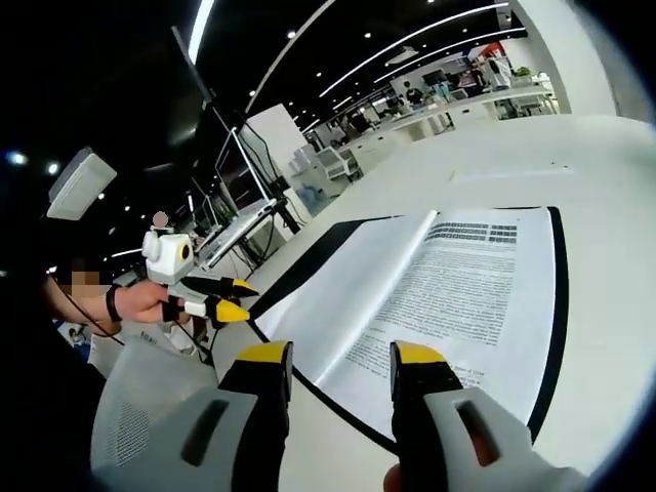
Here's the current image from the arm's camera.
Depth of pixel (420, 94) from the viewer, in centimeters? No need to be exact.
397 centimeters
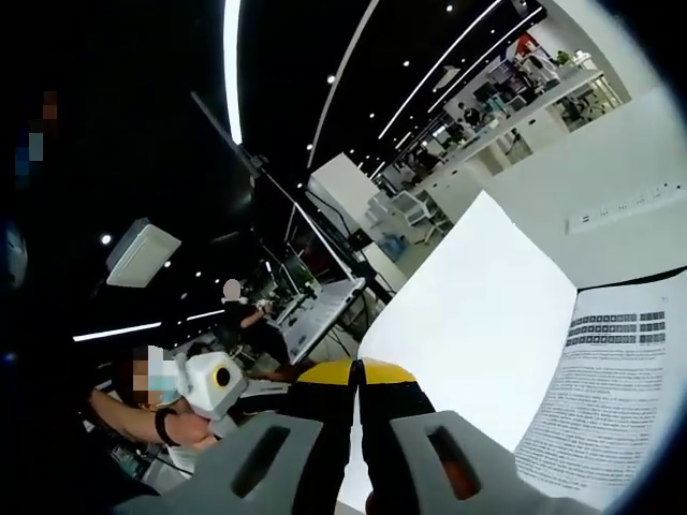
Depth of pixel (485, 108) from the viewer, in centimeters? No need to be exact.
364 centimeters
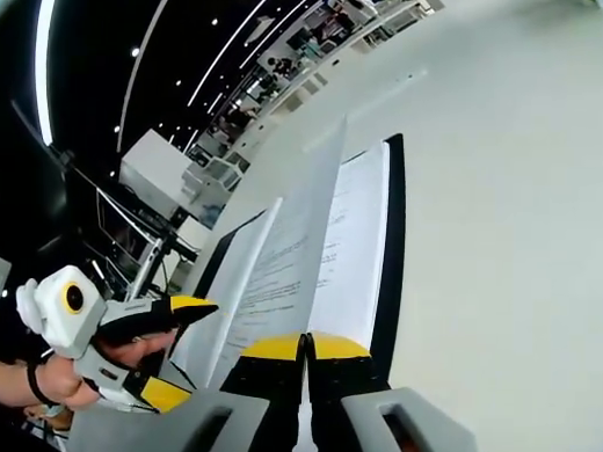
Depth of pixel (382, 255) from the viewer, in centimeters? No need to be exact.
17 centimeters
